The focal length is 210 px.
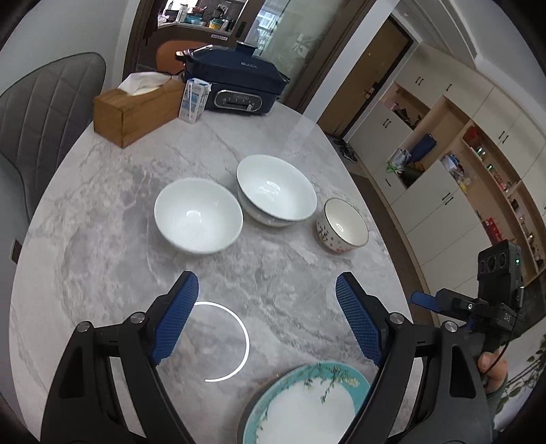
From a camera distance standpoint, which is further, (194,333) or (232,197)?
(232,197)

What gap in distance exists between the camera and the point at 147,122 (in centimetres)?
37.4

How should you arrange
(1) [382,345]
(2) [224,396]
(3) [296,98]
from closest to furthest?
(1) [382,345] < (2) [224,396] < (3) [296,98]

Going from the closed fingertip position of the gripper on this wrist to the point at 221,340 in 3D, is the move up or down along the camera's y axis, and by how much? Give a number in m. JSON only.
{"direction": "down", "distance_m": 0.121}

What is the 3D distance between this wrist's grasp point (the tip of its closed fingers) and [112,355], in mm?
100

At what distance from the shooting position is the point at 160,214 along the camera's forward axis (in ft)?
0.803

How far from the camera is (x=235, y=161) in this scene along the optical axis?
460 millimetres

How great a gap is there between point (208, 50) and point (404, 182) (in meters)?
2.653

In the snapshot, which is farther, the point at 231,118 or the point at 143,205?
the point at 231,118

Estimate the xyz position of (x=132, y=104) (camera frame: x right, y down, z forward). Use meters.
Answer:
(-0.260, -0.222, 0.302)

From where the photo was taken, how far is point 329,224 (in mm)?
364

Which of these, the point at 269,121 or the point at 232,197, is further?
the point at 269,121

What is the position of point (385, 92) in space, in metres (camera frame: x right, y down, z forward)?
(1.792, -1.902, 2.379)

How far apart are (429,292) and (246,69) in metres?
2.600

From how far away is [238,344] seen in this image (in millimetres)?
241

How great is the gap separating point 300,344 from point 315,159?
1.726 feet

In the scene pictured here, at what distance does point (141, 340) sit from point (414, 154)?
3.173m

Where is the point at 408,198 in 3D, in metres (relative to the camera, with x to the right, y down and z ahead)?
(1.742, -0.252, 2.151)

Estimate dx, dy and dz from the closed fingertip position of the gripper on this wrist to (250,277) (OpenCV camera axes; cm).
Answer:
(-2.3, 5.3, 18.0)

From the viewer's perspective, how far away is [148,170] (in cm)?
34.5

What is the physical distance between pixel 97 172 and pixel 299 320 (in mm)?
436

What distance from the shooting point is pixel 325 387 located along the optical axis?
0.220 m

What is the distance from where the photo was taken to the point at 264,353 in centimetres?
24.6

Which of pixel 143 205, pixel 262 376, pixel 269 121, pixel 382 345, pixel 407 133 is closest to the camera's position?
pixel 382 345

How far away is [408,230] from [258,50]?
2494 mm

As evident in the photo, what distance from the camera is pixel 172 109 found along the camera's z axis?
1.417 feet

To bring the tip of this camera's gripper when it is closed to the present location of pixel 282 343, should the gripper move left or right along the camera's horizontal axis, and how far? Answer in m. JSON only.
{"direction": "right", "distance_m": 0.023}
